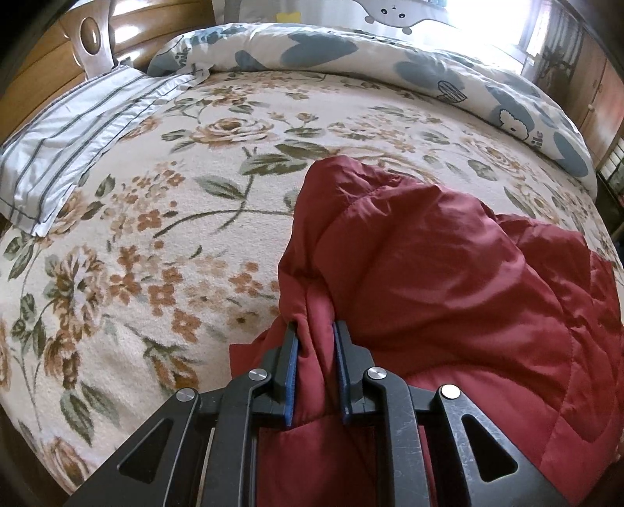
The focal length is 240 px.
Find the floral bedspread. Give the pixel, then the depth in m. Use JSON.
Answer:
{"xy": [176, 218], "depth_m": 0.240}

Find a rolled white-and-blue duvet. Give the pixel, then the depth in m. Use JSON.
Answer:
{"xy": [390, 66], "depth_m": 0.493}

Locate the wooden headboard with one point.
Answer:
(47, 66)

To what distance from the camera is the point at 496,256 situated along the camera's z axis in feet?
0.359

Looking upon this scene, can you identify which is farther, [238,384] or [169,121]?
[169,121]

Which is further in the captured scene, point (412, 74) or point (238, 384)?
point (412, 74)

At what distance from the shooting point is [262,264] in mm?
219

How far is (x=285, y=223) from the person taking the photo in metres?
0.247

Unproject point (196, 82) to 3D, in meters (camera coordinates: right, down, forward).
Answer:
(-0.370, -0.568, 0.513)

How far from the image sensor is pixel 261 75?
1.749 feet

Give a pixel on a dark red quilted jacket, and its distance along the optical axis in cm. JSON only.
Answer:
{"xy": [429, 265], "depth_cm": 10.7}

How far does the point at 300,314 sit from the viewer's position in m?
0.104

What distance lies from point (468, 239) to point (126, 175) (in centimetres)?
44.6

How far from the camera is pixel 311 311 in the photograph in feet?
0.340

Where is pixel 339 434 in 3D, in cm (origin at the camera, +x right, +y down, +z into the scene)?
(0.9, 6.2, 7.3)

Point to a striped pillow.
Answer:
(74, 133)

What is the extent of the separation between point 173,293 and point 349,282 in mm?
170

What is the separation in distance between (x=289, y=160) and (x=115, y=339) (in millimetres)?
298

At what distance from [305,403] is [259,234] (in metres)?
0.187

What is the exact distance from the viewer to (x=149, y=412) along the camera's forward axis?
131 mm

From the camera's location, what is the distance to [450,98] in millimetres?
514

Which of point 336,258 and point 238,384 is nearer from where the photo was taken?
point 238,384
